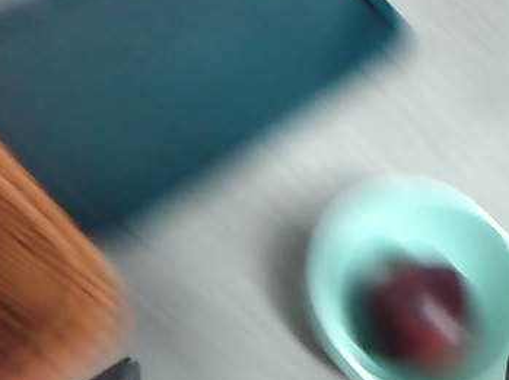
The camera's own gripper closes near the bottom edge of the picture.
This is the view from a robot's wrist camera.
<question>How far must I translate sideways so my jaws align with the teal bowl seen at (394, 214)?</question>
<answer>1.6 inches right</answer>
<question>Determine the axial distance between the fingertips and the teal bowl.</question>
<answer>around 11.0 inches</answer>
